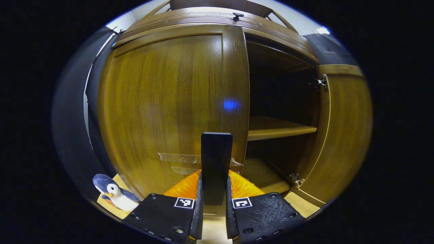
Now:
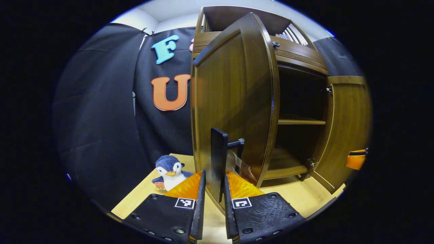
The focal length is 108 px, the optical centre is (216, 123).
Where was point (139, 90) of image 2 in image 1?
[91, 93]
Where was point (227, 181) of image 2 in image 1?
on the gripper
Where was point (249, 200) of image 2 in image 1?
on the gripper
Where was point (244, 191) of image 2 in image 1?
on the gripper
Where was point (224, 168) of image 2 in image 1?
on the gripper
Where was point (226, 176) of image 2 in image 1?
on the gripper
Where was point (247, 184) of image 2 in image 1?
on the gripper
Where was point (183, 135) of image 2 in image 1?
hidden
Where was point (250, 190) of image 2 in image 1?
on the gripper
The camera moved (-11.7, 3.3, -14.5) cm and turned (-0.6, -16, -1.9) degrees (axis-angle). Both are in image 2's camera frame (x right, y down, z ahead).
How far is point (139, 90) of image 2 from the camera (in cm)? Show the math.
Match in image 1: (91, 93)
Lens distortion: too large to triangulate
Depth ≈ 64.9 cm
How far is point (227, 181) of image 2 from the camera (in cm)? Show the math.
Match in image 1: it moves with the camera, so can't triangulate
Depth ≈ 10.3 cm
